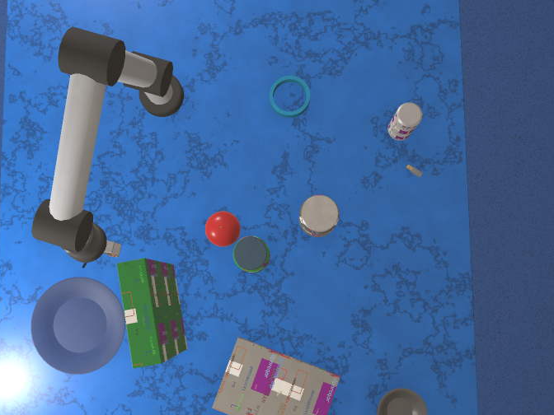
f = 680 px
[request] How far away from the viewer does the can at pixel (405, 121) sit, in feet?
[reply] 4.6 ft
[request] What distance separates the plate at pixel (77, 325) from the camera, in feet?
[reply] 5.0 ft
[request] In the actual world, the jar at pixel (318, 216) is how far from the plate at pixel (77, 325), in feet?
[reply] 2.0 ft
